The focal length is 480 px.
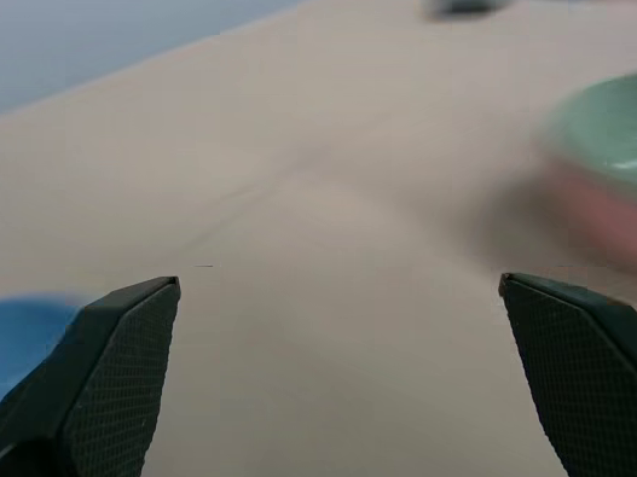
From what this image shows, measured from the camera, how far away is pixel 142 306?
8.0 cm

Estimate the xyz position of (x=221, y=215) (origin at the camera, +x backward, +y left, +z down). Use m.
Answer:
(-0.332, 0.068, -0.016)

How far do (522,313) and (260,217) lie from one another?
24.3cm

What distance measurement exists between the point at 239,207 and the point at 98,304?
0.862 feet

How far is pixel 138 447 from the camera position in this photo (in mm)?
75

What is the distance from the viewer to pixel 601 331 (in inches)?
2.83

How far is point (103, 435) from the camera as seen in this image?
0.06 meters

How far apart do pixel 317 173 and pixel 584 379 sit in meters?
0.30

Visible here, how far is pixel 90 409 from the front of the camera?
2.34 inches

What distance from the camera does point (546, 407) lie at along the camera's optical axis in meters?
0.09

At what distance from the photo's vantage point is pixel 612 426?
6.8 cm

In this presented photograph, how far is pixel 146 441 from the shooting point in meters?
0.08

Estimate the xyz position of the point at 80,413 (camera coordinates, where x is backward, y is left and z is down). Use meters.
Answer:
(-0.057, 0.030, 0.022)

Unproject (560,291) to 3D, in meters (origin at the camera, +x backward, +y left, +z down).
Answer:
(-0.084, -0.042, 0.009)

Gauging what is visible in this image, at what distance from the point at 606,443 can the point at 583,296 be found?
2.3 centimetres

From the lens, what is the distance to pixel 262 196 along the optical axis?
0.34m
